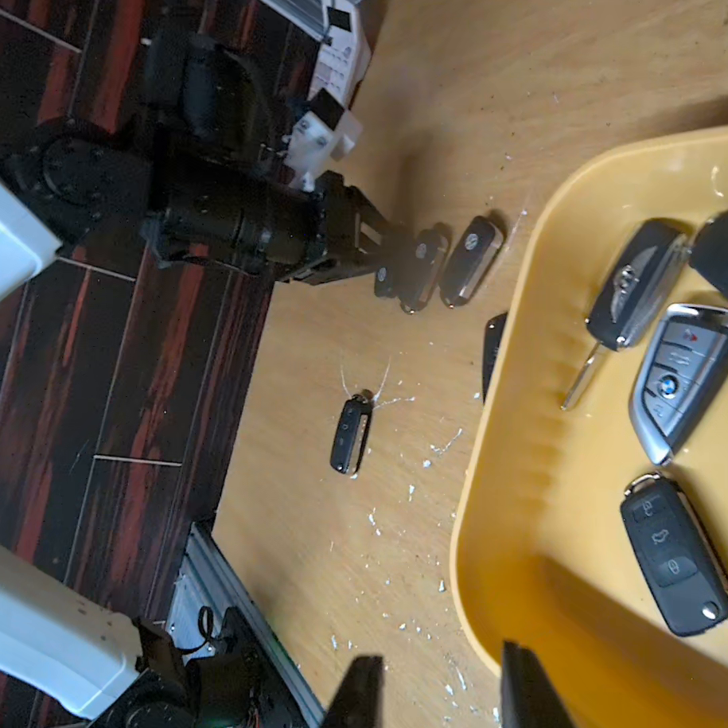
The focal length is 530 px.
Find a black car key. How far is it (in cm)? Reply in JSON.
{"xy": [681, 567], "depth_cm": 24.3}
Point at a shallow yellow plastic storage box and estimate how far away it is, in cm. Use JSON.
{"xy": [681, 706], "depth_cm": 24.5}
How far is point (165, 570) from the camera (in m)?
0.800
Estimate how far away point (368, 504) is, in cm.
47.5
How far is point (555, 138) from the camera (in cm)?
38.3
